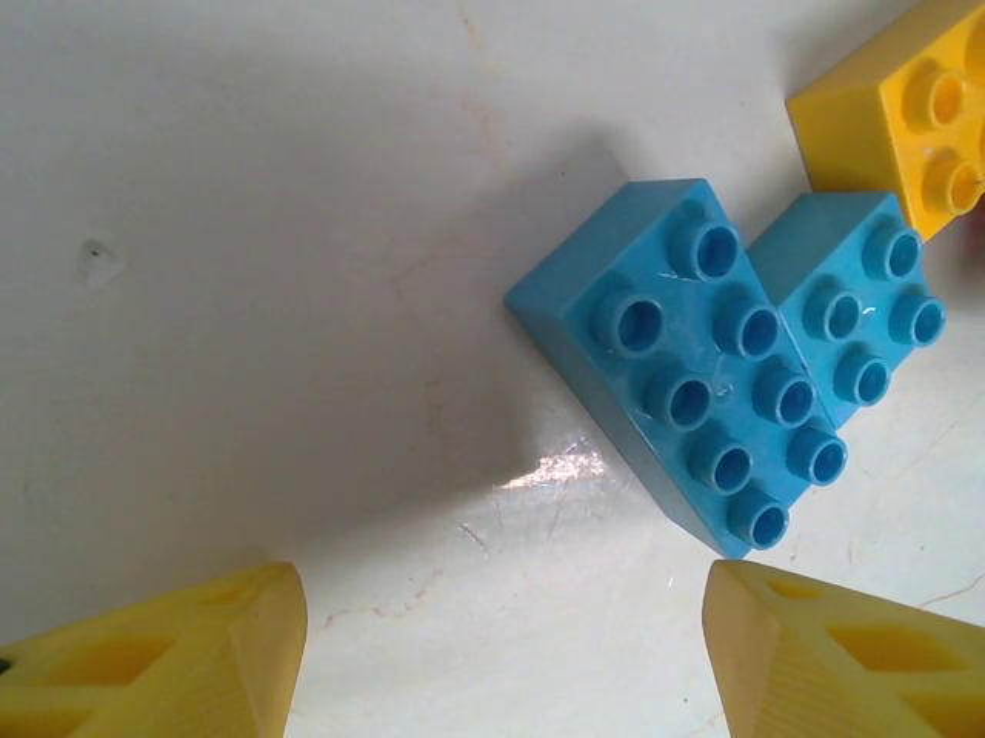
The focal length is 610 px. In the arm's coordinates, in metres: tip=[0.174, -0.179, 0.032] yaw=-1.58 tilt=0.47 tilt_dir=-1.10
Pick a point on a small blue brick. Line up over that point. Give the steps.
Small blue brick: pixel (836, 262)
Where the gripper would land: (458, 536)
Gap right in the picture ≈ 0.064 m
Gap up in the picture ≈ 0.048 m
Picture right, in the arm's axes = (cos(yaw), sin(yaw)) = (cos(-1.58), sin(-1.58)) = (-0.009, -1.000)
Picture up, in the arm's axes = (-sin(yaw), cos(yaw)) = (1.000, -0.009)
Move = gap right × picture right + gap up × picture up = 0.064 × (-0.009, -1.000) + 0.048 × (1.000, -0.009) = (0.047, -0.064) m
Target = tip + move = (0.174, -0.179) + (0.047, -0.064) = (0.221, -0.243) m
Length of the move = √(0.047² + (-0.064)²) = 0.079 m
Already lined up (within 0.02 m)? 0.079 ≥ 0.02, so no
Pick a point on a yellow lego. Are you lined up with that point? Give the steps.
Yellow lego: pixel (890, 122)
Where the gripper would land: (458, 536)
Gap right in the picture ≈ 0.072 m
Gap up in the picture ≈ 0.072 m
Picture right, in the arm's axes = (cos(yaw), sin(yaw)) = (cos(-1.58), sin(-1.58)) = (-0.009, -1.000)
Picture up, in the arm's axes = (-sin(yaw), cos(yaw)) = (1.000, -0.009)
Move = gap right × picture right + gap up × picture up = 0.072 × (-0.009, -1.000) + 0.072 × (1.000, -0.009) = (0.071, -0.073) m
Target = tip + move = (0.174, -0.179) + (0.071, -0.073) = (0.245, -0.252) m
Length of the move = √(0.071² + (-0.073)²) = 0.102 m
Lined up (within 0.02 m)? 0.102 ≥ 0.02, so no
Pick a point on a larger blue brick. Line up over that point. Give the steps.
Larger blue brick: pixel (648, 308)
Where the gripper would land: (458, 536)
Gap right in the picture ≈ 0.022 m
Gap up in the picture ≈ 0.043 m
Picture right, in the arm's axes = (cos(yaw), sin(yaw)) = (cos(-1.58), sin(-1.58)) = (-0.009, -1.000)
Picture up, in the arm's axes = (-sin(yaw), cos(yaw)) = (1.000, -0.009)
Move = gap right × picture right + gap up × picture up = 0.022 × (-0.009, -1.000) + 0.043 × (1.000, -0.009) = (0.043, -0.022) m
Target = tip + move = (0.174, -0.179) + (0.043, -0.022) = (0.217, -0.201) m
Length of the move = √(0.043² + (-0.022)²) = 0.048 m
Already lined up (within 0.02 m)? 0.048 ≥ 0.02, so no
